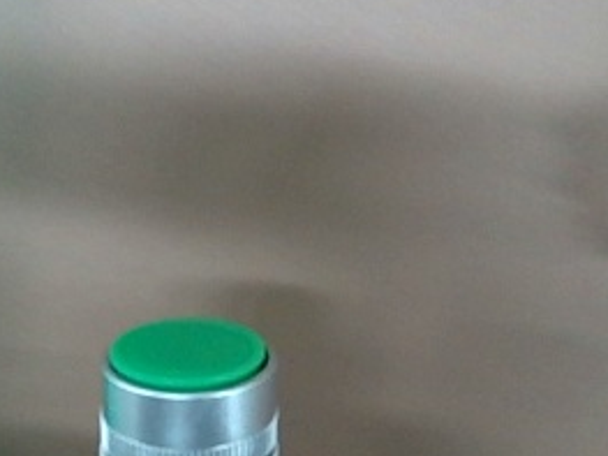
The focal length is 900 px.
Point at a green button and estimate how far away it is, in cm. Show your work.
Location: (183, 352)
Edges: (109, 355), (267, 355)
Size in the image = 267 - 109 = 158 px
Physical size ≈ 2.4 cm
Distance from the camera = focal length * physical size / size in the image = 900 * 2.4 / 158 = 13.7 cm
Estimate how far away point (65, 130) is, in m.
0.19
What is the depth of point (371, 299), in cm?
20.2
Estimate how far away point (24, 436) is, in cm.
21.1
